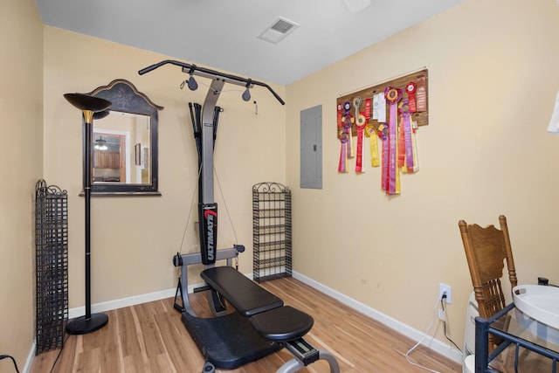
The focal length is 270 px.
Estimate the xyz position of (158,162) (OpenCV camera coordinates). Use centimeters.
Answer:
(-125, -25, 279)

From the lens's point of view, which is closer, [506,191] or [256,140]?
[506,191]

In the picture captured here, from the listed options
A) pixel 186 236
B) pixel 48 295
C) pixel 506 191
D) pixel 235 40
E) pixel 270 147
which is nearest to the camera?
pixel 506 191

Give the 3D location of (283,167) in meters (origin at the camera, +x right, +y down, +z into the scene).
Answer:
(0.05, -0.26, 3.71)

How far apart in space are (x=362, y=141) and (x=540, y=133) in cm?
127

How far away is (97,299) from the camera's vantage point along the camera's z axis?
251 centimetres

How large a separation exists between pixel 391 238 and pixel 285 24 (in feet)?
6.60

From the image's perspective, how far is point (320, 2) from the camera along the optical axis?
194 centimetres

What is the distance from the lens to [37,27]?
2.07 m

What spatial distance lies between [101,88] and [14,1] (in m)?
0.98

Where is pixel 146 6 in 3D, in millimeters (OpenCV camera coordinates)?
(-985, -1330, 2004)

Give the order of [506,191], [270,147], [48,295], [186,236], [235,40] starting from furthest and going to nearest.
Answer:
[270,147]
[186,236]
[235,40]
[48,295]
[506,191]

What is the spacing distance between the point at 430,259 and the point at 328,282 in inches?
47.9

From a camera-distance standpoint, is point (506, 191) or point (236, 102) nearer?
point (506, 191)

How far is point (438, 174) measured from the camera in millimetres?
2033

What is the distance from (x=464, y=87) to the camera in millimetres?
1871

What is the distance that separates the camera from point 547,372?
3.03 feet

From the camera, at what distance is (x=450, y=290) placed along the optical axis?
195 centimetres

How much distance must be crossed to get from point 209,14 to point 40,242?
2.09m

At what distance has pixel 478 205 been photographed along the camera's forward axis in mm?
1812

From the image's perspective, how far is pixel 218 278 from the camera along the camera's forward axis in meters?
2.31

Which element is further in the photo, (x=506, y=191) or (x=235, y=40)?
(x=235, y=40)

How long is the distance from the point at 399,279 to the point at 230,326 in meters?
1.47
